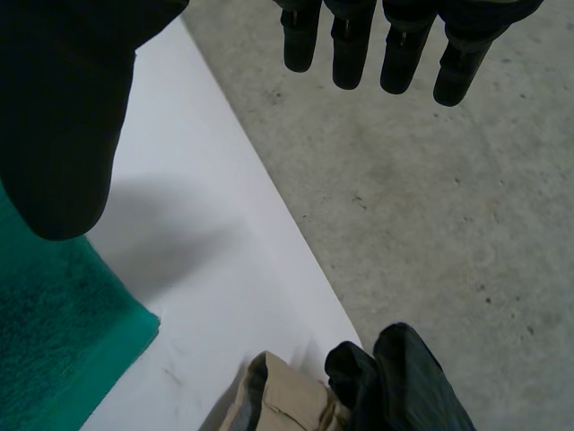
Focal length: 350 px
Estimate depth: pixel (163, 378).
0.207 metres from the camera.
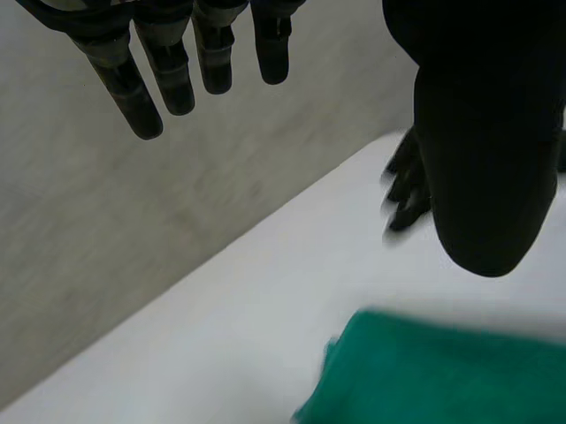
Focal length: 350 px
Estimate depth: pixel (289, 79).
0.830 metres from the camera.
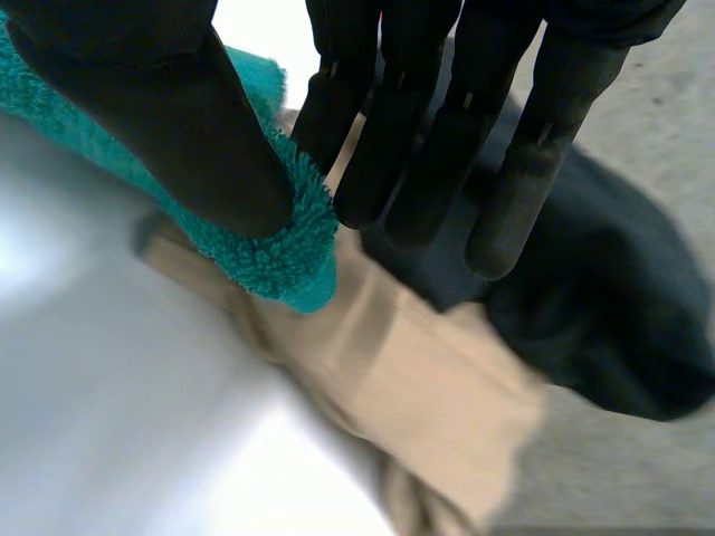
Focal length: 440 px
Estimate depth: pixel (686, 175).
0.586 metres from the camera.
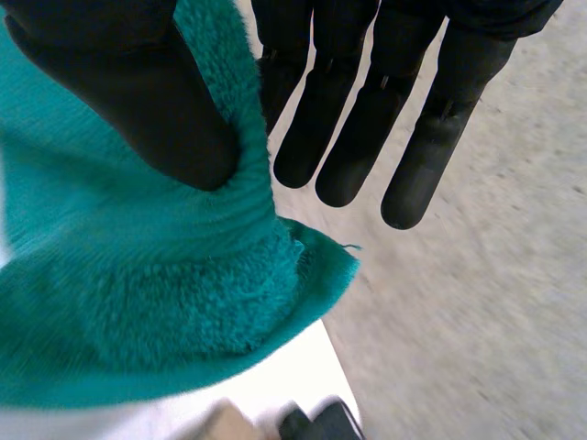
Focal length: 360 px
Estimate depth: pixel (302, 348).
0.574 metres from the camera.
